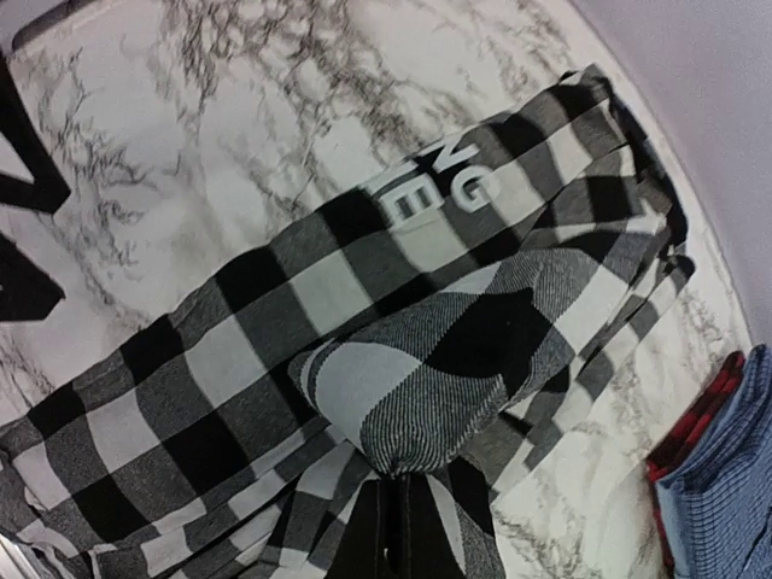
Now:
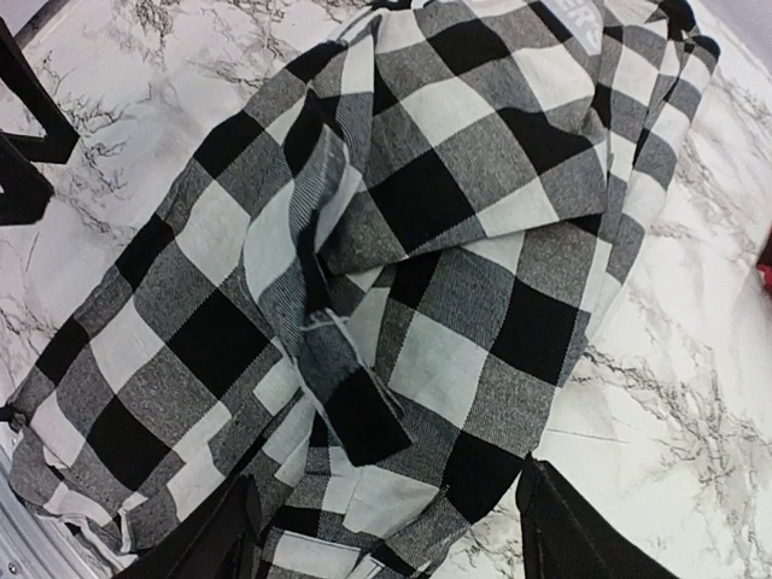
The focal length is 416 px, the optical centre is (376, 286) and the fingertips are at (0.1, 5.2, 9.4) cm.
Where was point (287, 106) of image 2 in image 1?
[314, 259]
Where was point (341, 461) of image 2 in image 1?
[291, 559]
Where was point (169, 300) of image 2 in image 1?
[171, 410]
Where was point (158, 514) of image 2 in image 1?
[128, 563]
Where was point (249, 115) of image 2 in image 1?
[277, 259]
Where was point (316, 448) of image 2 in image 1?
[272, 546]
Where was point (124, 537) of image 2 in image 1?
[96, 575]
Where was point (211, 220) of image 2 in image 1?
[222, 351]
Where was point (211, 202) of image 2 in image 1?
[226, 334]
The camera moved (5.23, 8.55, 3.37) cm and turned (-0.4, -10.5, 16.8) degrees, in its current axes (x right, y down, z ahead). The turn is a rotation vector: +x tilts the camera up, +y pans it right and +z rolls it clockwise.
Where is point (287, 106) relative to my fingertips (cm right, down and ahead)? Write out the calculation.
Same point in image 1: (314, 259)
Lens distortion: too large to triangulate
Depth ≈ 20.8 cm
Right of the camera ≈ -4.8 cm
Down from the camera ≈ -9.7 cm
Offset = (right, down, depth) - fingertips = (-4.8, -9.7, 20.8) - (0.1, 5.2, 9.4) = (-4.9, -14.9, 11.4) cm
Would the fingertips close on that exact spot? no
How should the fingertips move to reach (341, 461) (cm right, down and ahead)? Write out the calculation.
Same point in image 1: (291, 559)
Lens distortion: significant, but it mostly cancels in the depth
Corrected for the turn = (291, 559) rotated by (0.4, 10.5, -16.8) degrees = (448, 556)
Disparity in x = 448 - 341 = 107 px
Pixels from centre = 448 - 376 = 72 px
Depth = (focal length * move right - pixels from centre * move ahead) / disparity = (416 * 5.23 - 72 * 3.37) / 107 = (2175.68 - 242.64) / 107 = 1933.04 / 107 = 18.1 cm
Right of the camera ≈ -1.6 cm
Down from the camera ≈ 8.1 cm
Offset = (right, down, depth) - fingertips = (-1.6, 8.1, 18.1) - (0.1, 5.2, 9.4) = (-1.7, 2.9, 8.7) cm
Would the fingertips close on that exact spot? no
